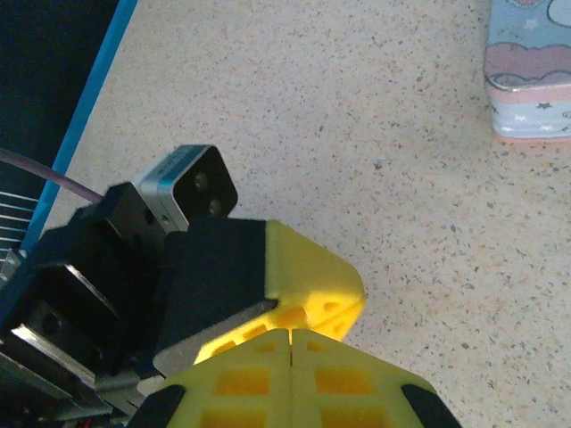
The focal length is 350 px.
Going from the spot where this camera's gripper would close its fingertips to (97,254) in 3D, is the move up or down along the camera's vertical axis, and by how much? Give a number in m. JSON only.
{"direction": "up", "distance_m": 0.022}

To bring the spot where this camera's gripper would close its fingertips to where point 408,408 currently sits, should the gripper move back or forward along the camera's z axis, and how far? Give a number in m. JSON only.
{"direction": "back", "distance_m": 0.036}

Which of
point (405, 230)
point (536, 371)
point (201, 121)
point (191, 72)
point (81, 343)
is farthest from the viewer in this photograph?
point (191, 72)

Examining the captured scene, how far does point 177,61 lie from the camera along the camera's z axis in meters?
0.432

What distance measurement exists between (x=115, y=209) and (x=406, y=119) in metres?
0.220

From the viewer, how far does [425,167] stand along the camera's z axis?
0.821 feet

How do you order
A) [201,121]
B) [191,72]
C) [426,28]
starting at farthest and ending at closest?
[191,72]
[201,121]
[426,28]

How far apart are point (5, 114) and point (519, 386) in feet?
2.215

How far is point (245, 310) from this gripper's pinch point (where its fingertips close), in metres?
0.017

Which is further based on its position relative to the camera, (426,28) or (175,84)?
(175,84)

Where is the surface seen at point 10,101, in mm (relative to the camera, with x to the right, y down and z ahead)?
(-405, -171, 506)

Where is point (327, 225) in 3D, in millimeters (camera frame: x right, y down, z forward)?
(33, 6, 282)

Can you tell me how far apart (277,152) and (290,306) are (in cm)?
23.3

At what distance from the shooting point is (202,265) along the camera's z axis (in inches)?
4.73

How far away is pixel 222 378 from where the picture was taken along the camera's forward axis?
7.1 cm

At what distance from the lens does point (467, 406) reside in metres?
0.209

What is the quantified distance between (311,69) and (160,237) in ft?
0.783

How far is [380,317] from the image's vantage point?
24.6 centimetres

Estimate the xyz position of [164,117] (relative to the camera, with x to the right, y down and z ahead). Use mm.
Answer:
(-149, -122, 424)

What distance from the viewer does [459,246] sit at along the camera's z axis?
22.9 centimetres

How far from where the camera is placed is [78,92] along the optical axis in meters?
0.570

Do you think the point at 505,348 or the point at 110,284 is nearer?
the point at 110,284

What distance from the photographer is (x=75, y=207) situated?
0.494m

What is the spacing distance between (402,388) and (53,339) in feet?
0.309

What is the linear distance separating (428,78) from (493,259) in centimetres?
14.0

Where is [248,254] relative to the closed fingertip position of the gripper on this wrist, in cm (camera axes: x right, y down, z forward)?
(-1.4, -2.2, 2.5)

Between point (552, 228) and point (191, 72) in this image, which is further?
point (191, 72)
